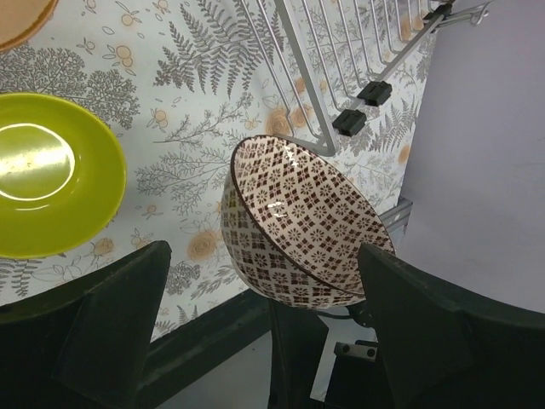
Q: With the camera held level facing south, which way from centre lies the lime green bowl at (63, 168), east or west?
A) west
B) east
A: B)
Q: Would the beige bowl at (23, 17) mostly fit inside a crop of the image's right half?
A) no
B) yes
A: A)
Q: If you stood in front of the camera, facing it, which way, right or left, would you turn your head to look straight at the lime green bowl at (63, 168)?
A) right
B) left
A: A)
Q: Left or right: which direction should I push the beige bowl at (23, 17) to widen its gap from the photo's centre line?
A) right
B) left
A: B)
